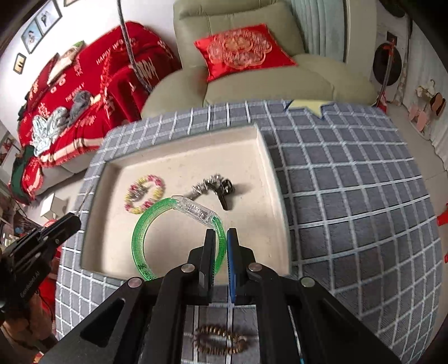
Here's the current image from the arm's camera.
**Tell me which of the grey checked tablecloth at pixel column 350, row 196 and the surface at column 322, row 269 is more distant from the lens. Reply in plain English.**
Looking at the grey checked tablecloth at pixel column 350, row 196 and the surface at column 322, row 269, the one further back is the grey checked tablecloth at pixel column 350, row 196.

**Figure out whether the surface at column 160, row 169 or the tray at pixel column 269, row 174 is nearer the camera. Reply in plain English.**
Looking at the tray at pixel column 269, row 174 and the surface at column 160, row 169, the camera sits closer to the tray at pixel column 269, row 174.

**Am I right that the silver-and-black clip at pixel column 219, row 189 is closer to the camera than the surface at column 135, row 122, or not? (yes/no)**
yes

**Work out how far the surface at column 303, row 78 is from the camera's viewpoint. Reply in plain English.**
The distance from the camera to the surface at column 303, row 78 is 49.0 cm.

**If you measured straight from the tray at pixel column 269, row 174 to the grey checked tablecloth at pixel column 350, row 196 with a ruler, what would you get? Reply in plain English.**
The actual distance between the tray at pixel column 269, row 174 and the grey checked tablecloth at pixel column 350, row 196 is close to 12.3 cm.

